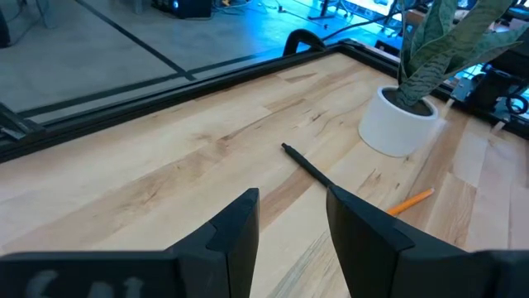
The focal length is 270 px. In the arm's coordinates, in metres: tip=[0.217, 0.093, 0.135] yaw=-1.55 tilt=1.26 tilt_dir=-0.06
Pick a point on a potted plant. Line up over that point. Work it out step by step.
Potted plant: pixel (447, 48)
Where the gripper would land: below the picture
Offset right in the picture ≈ 0.209 m
Offset up in the picture ≈ 0.262 m
Picture right, in the arm's axes = (cos(yaw), sin(yaw)) = (cos(-1.55), sin(-1.55)) = (0.021, -1.000)
Picture up, in the arm's axes = (-sin(yaw), cos(yaw)) = (1.000, 0.021)
Move = offset right * picture right + offset up * picture up = 0.209 * (0.021, -1.000) + 0.262 * (1.000, 0.021) = (0.266, -0.203) m
New position = tip + move = (0.217, 0.093) + (0.266, -0.203) = (0.483, -0.110) m
Distance to move = sqrt(0.266^2 + (-0.203)^2) = 0.335 m
Lined up before moving (within 0.02 m)? 0.335 >= 0.02, so no
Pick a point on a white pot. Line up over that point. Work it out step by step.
White pot: pixel (393, 129)
Where the gripper would land: below the picture
Offset right in the picture ≈ 0.202 m
Offset up in the picture ≈ 0.256 m
Picture right, in the arm's axes = (cos(yaw), sin(yaw)) = (cos(-1.55), sin(-1.55)) = (0.021, -1.000)
Picture up, in the arm's axes = (-sin(yaw), cos(yaw)) = (1.000, 0.021)
Move = offset right * picture right + offset up * picture up = 0.202 * (0.021, -1.000) + 0.256 * (1.000, 0.021) = (0.260, -0.197) m
New position = tip + move = (0.217, 0.093) + (0.260, -0.197) = (0.477, -0.104) m
Distance to move = sqrt(0.260^2 + (-0.197)^2) = 0.326 m
Lined up before moving (within 0.02 m)? 0.326 >= 0.02, so no
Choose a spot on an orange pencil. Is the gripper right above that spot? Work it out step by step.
Orange pencil: pixel (410, 202)
Where the gripper would land: below the picture
Offset right in the picture ≈ 0.210 m
Offset up in the picture ≈ 0.154 m
Picture right, in the arm's axes = (cos(yaw), sin(yaw)) = (cos(-1.55), sin(-1.55)) = (0.021, -1.000)
Picture up, in the arm's axes = (-sin(yaw), cos(yaw)) = (1.000, 0.021)
Move = offset right * picture right + offset up * picture up = 0.210 * (0.021, -1.000) + 0.154 * (1.000, 0.021) = (0.158, -0.207) m
New position = tip + move = (0.217, 0.093) + (0.158, -0.207) = (0.375, -0.114) m
Distance to move = sqrt(0.158^2 + (-0.207)^2) = 0.260 m
Lined up (within 0.02 m)? 0.260 >= 0.02, so no
